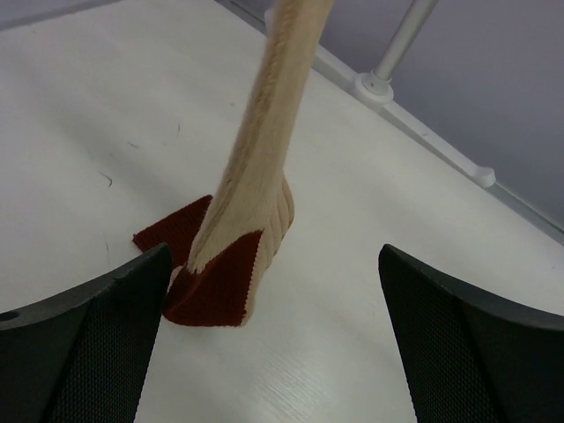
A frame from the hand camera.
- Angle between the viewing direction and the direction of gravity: 38°
